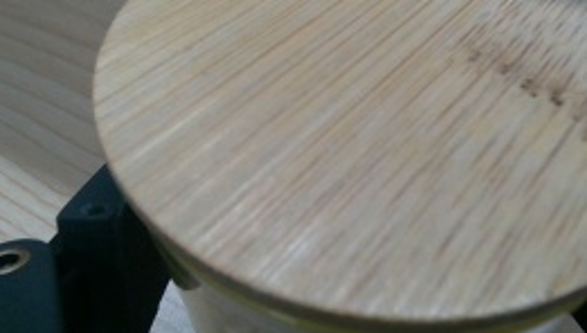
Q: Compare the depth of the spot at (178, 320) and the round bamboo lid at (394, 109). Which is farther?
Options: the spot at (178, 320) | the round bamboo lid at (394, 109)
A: the spot at (178, 320)
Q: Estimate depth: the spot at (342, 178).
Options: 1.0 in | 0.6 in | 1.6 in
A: 1.6 in
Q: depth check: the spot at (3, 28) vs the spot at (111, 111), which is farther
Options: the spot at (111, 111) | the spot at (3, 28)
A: the spot at (3, 28)
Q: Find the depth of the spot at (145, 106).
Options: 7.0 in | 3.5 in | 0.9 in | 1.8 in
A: 1.8 in
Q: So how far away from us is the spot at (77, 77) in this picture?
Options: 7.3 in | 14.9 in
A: 7.3 in
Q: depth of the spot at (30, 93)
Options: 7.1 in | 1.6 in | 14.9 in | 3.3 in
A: 7.1 in
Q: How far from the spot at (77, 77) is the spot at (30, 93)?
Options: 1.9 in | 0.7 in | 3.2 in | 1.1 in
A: 0.7 in
